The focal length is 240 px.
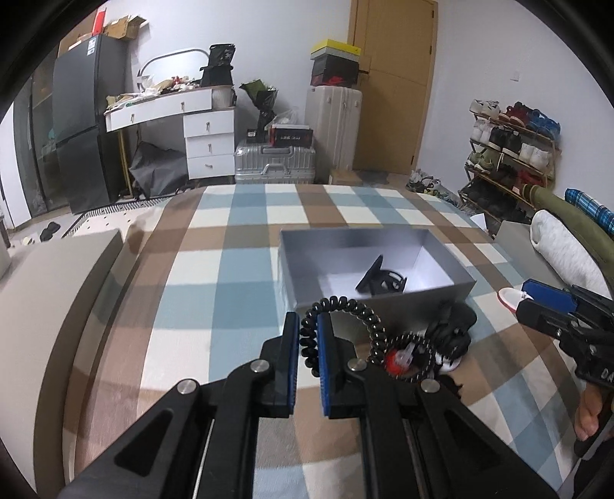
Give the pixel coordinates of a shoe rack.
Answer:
(510, 154)

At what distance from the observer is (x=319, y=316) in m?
0.119

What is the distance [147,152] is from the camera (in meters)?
1.372

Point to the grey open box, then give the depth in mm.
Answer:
[345, 234], 237 mm

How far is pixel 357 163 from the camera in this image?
79.99 inches

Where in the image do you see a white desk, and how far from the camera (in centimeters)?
(173, 111), 106.4 centimeters

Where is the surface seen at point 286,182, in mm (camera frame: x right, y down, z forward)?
(-118, -462, 1317)

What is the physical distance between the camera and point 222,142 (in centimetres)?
131.6

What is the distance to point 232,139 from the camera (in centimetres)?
132.0

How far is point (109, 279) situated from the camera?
20.2cm

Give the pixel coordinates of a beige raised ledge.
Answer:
(50, 276)

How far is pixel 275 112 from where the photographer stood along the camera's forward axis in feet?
5.170

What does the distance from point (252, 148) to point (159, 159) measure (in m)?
0.848

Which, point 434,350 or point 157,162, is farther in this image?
point 157,162

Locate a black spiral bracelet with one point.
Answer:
(359, 311)

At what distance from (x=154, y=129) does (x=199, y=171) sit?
725 millimetres

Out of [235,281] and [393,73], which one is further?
[393,73]

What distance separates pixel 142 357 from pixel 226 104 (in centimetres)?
153.3

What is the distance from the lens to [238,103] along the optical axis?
1469 mm

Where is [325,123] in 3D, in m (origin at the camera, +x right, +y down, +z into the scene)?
(0.115, -0.887, 1.319)

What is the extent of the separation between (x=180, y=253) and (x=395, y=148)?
7.466 ft

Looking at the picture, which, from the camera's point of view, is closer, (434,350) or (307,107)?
(434,350)
